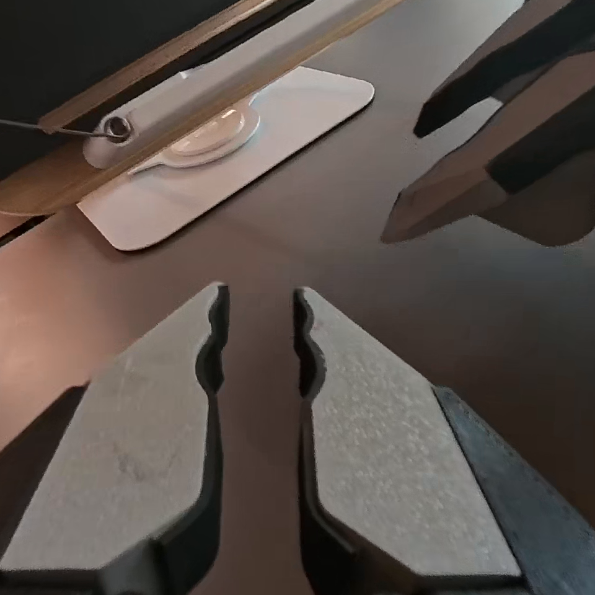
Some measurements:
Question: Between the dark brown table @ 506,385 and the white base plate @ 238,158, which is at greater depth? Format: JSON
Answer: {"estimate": "white base plate"}

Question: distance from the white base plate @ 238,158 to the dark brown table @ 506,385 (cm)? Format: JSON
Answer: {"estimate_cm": 25.2}

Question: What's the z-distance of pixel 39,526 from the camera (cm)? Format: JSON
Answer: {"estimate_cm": 6.4}

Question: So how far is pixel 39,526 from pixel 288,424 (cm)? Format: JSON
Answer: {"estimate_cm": 14.4}

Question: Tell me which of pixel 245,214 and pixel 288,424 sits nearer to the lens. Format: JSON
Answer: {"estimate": "pixel 288,424"}

